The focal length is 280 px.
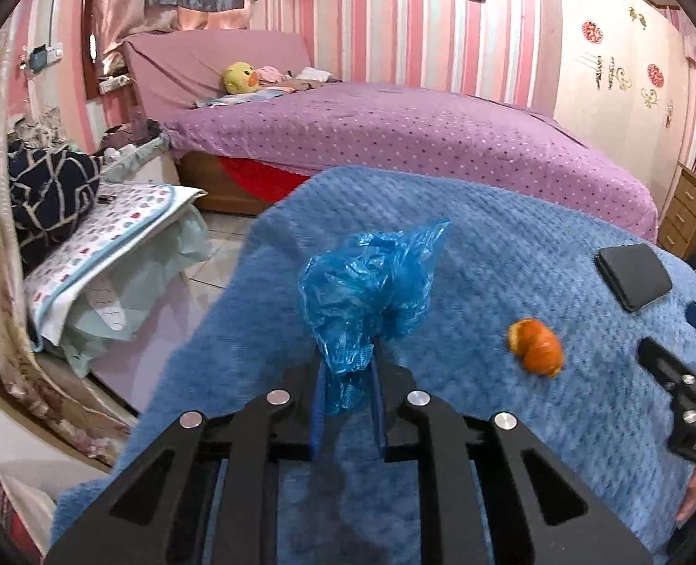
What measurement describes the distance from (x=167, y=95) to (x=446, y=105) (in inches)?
54.67

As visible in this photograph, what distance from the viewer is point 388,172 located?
33.6cm

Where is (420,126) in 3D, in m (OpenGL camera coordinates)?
(0.223, 0.476, -0.761)

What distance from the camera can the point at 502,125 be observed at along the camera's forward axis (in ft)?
2.73

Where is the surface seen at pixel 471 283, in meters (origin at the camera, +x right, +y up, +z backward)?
(0.096, -0.001, -0.208)

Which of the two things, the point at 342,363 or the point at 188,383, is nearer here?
the point at 342,363

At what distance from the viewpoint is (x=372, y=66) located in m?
2.14

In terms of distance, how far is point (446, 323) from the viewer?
0.598 ft

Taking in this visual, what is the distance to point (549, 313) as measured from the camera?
0.19 meters

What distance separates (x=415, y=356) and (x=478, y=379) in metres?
0.04

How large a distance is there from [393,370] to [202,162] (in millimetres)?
1247

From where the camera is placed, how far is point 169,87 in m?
0.96

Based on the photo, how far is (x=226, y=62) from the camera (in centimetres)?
127.1

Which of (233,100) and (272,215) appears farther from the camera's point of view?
(233,100)

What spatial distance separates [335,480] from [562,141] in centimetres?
132.7

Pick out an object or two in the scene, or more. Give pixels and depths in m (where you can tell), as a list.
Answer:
- orange peel (537,345): 0.149 m
- dark wallet (633,276)
- purple bed (394,133): 0.769 m
- crumpled blue bag (371,285): 0.114 m
- blue blanket (486,239): 0.245 m

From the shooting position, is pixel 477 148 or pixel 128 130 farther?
pixel 128 130

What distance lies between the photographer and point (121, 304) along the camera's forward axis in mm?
367
